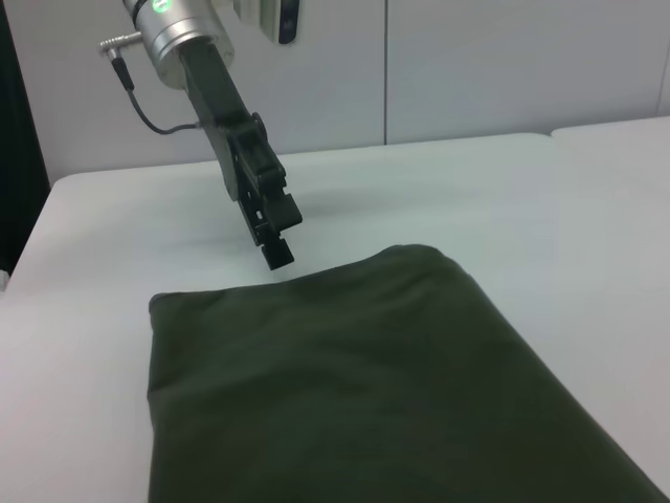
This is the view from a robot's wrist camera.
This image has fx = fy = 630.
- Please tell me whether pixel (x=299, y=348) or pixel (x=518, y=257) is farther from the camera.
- pixel (x=518, y=257)
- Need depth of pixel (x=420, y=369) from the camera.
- around 38.1 centimeters
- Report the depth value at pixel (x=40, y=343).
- around 43.6 centimeters
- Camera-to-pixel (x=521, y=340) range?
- around 40.6 centimeters
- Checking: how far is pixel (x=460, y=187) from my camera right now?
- around 67.4 centimeters
